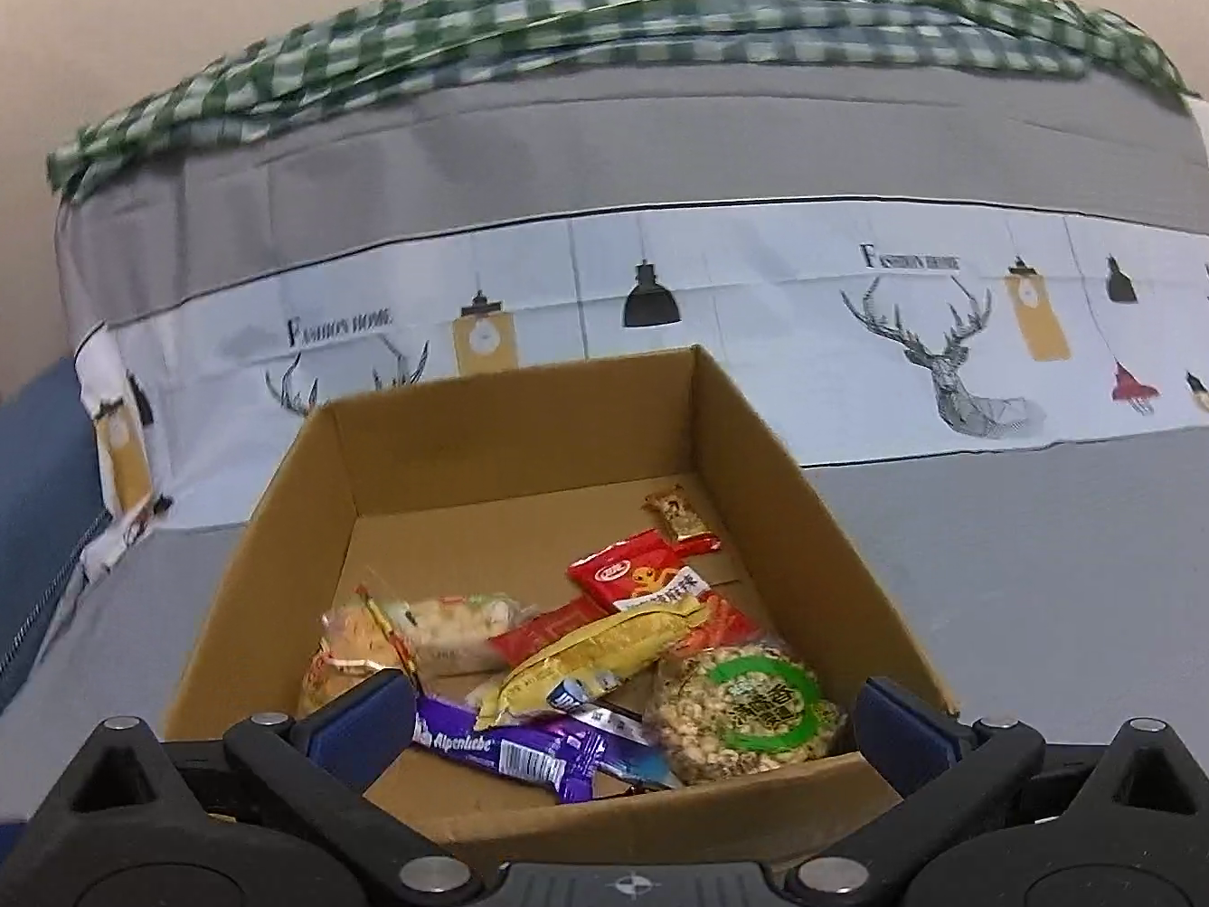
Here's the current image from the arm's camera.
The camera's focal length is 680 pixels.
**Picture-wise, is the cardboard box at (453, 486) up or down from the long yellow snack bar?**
up

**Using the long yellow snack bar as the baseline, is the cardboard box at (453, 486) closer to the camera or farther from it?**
farther

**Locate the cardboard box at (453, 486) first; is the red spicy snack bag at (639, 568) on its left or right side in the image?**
right

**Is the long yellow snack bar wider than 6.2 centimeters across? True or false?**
false

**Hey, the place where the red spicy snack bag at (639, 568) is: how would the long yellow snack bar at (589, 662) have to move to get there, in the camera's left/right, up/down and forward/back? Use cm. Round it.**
2 centimeters to the right, then 4 centimeters up, then 11 centimeters forward

